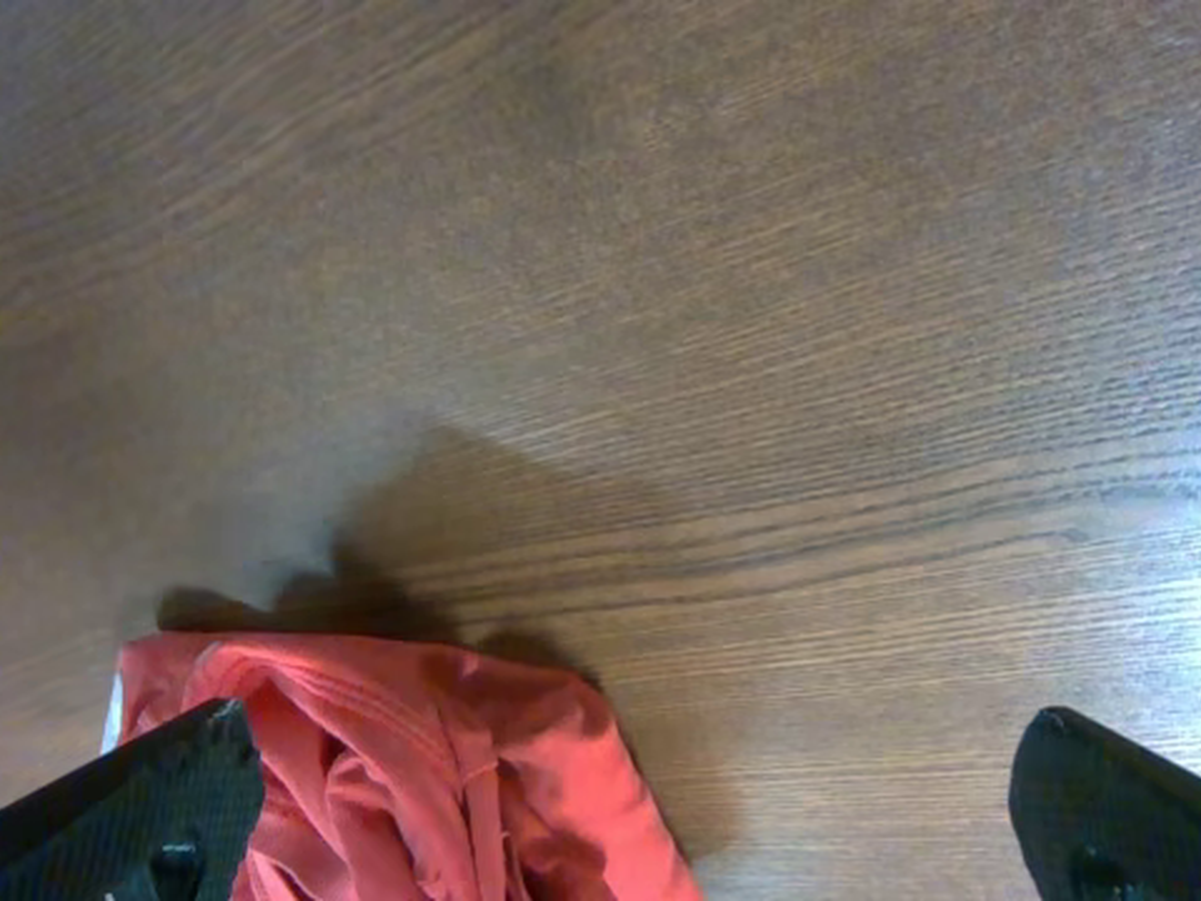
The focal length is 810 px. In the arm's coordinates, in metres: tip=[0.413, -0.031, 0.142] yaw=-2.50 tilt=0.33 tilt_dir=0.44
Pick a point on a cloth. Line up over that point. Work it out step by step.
Cloth: pixel (456, 789)
Going straight down, the gripper lands at: (812, 391)
Error right in the image: about -0.089 m
Error up in the image: about -0.119 m
Image right, in the arm's axes = (cos(yaw), sin(yaw)) = (cos(-2.50), sin(-2.50)) = (-0.801, -0.598)
Image up, in the arm's axes = (-sin(yaw), cos(yaw)) = (0.598, -0.801)
Move = error right * image right + error up * image up = -0.089 * (-0.801, -0.598) + (-0.119) * (0.598, -0.801) = (0.000, 0.149) m
Target = tip + move = (0.413, -0.031) + (0.000, 0.149) = (0.413, 0.118) m
Length of the move = sqrt(0.000^2 + 0.149^2) = 0.149 m
Lined up to begin with (within 0.02 m)? 0.149 >= 0.02, so no
